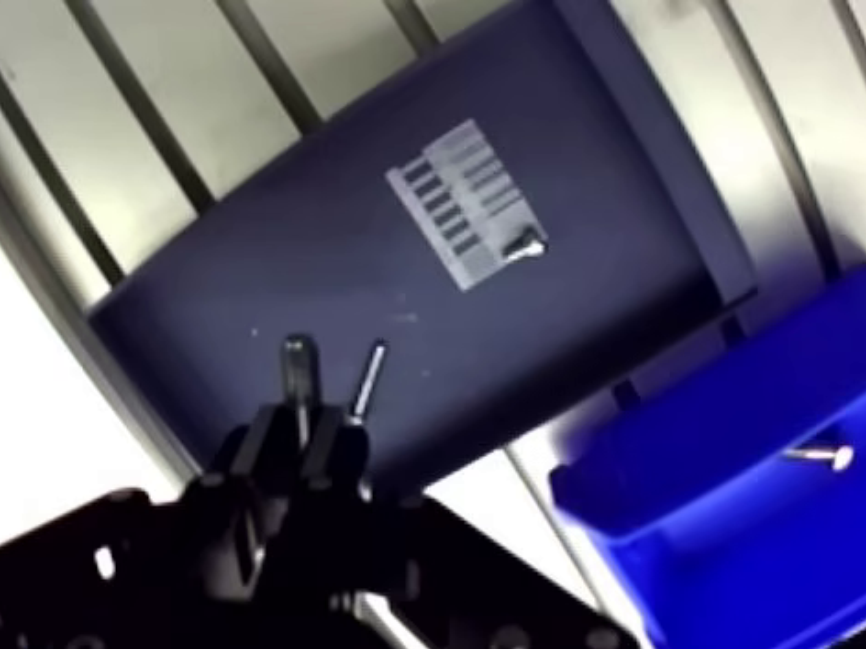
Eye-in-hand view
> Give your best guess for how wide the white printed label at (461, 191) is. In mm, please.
36
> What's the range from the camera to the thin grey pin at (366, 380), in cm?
26.1
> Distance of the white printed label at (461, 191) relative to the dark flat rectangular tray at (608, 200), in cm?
5.2
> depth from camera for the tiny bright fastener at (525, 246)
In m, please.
0.237
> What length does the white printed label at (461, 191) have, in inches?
2.0
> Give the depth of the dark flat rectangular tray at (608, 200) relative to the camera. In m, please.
0.237
